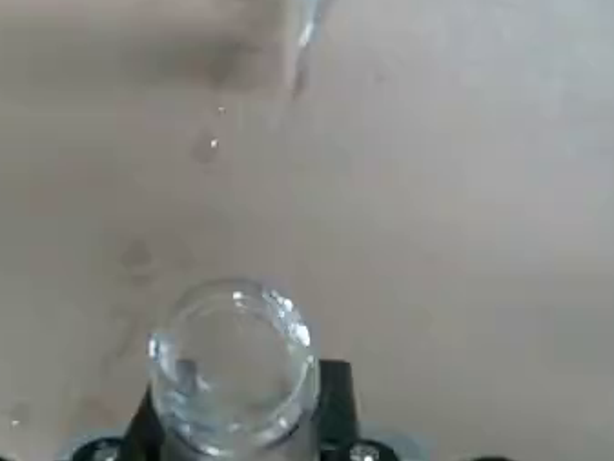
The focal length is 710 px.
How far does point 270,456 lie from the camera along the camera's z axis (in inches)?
4.94

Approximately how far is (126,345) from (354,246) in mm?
101

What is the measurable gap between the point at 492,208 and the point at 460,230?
0.058 feet

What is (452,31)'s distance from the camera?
1.096 ft

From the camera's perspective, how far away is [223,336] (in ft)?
0.428

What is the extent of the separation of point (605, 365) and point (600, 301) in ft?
0.083

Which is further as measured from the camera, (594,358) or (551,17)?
(551,17)

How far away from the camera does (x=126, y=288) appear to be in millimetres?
296

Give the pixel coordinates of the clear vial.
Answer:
[237, 359]

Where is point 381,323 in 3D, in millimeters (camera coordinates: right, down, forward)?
(30, 37, 289)

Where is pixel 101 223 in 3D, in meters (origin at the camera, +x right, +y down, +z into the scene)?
(-0.090, -0.003, 0.307)

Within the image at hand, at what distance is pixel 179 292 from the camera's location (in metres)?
0.295

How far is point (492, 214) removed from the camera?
11.92 inches

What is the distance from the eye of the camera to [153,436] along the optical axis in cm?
12.1

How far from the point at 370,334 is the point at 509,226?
75mm

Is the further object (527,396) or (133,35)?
(133,35)

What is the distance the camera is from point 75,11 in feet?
1.131

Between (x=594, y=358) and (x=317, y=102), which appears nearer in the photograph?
(x=594, y=358)
